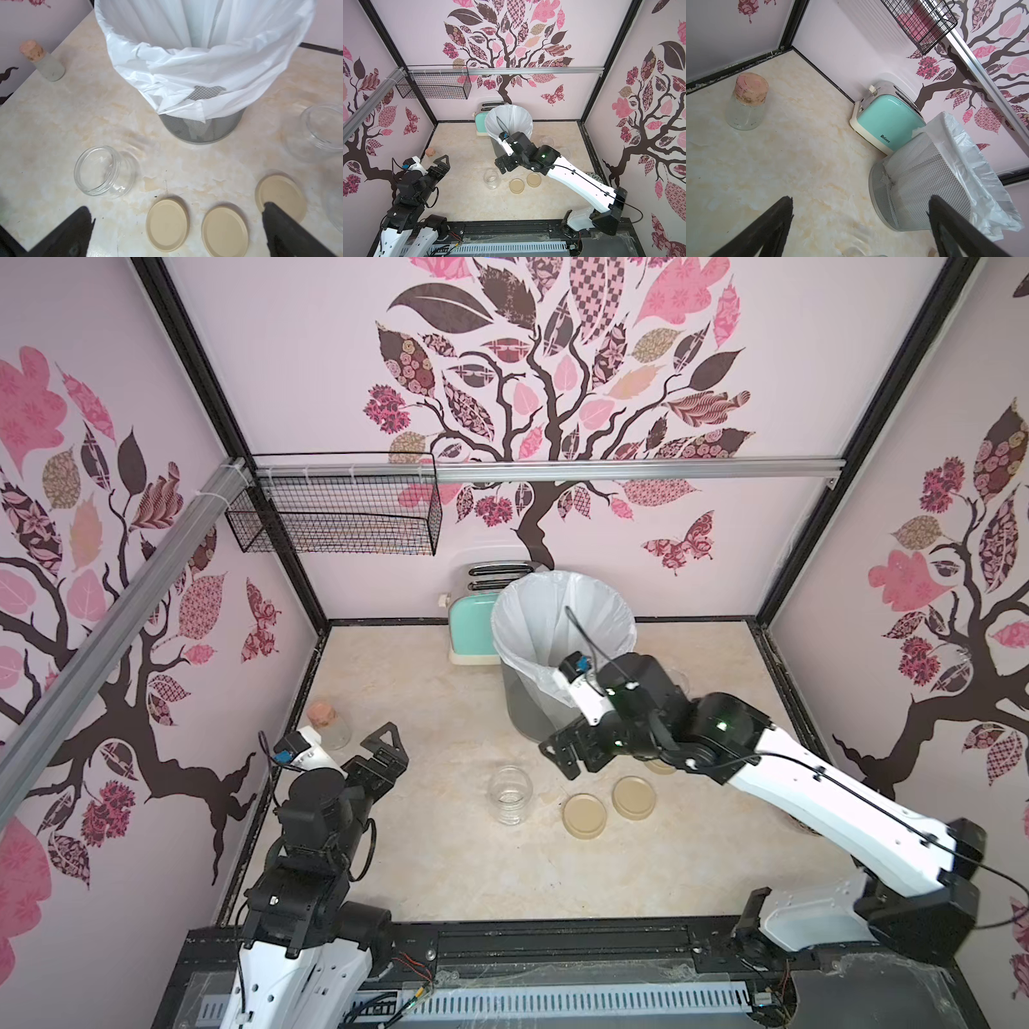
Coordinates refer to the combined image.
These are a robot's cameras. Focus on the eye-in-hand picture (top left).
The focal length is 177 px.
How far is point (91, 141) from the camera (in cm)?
45.6
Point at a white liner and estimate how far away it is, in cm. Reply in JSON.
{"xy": [204, 31], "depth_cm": 37.3}
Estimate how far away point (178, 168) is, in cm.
39.6
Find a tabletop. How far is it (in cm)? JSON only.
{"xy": [40, 126], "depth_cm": 49.7}
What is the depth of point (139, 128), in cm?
45.5
